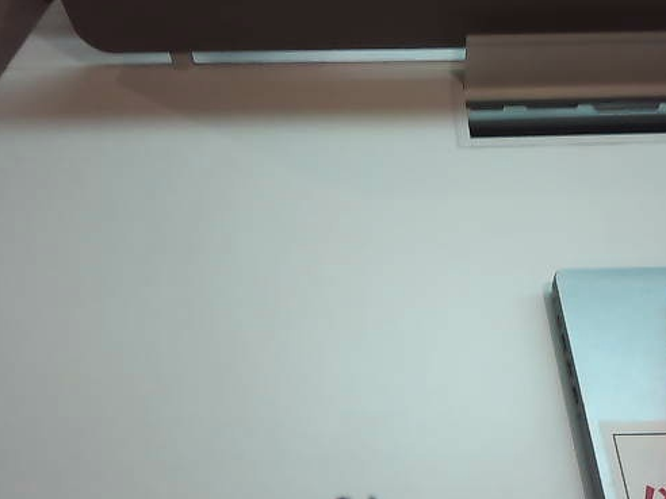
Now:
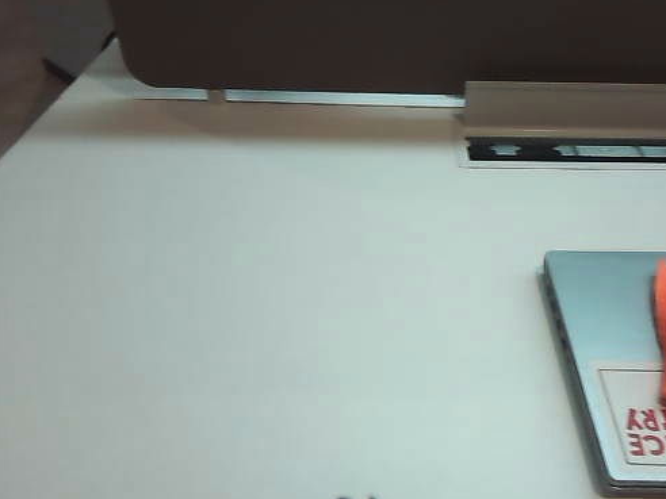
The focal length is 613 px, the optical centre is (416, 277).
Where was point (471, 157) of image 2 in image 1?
[473, 131]
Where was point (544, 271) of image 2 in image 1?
[554, 294]
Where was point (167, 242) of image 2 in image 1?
[134, 266]
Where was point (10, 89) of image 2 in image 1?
out of view
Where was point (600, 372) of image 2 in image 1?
[615, 438]
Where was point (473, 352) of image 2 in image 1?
[474, 403]
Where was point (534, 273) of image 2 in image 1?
[542, 293]
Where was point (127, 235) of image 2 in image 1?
[90, 258]
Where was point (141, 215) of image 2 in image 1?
[104, 230]
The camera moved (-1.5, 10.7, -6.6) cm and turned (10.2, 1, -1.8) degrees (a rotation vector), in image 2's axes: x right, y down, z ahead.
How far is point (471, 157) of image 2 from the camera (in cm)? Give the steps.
Match in image 1: (473, 131)
Lens distortion: small
With the camera's turn undone = (473, 131) rotated by (-10.2, -1, 1.8) degrees = (464, 245)
Parallax in y = 245 - 157 = 88 px
Pixels from centre = 245 - 277 = -32 px
Depth = (focal length * move down - pixels from centre * move ahead) / parallax = (613 * 10.7 - (-32) * (-6.6)) / 88 = (6559.1 - 211.2) / 88 = 6347.9 / 88 = 72.1 cm
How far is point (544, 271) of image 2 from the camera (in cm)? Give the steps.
Match in image 1: (554, 294)
Lens distortion: small
With the camera's turn undone = (554, 294) rotated by (-10.2, -1, 1.8) degrees = (543, 409)
Parallax in y = 409 - 271 = 138 px
Pixels from centre = 409 - 277 = 132 px
Depth = (focal length * move down - pixels from centre * move ahead) / parallax = (613 * 10.7 - 132 * (-6.6)) / 138 = (6559.1 - (-871.2)) / 138 = 7430.3 / 138 = 53.8 cm
